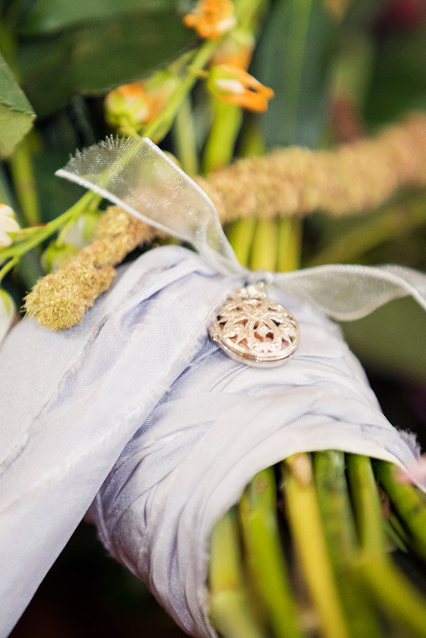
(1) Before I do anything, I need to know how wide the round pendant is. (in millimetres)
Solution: 19mm
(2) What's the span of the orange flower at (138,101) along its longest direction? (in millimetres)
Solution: 22mm
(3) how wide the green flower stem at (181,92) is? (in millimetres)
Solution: 3mm
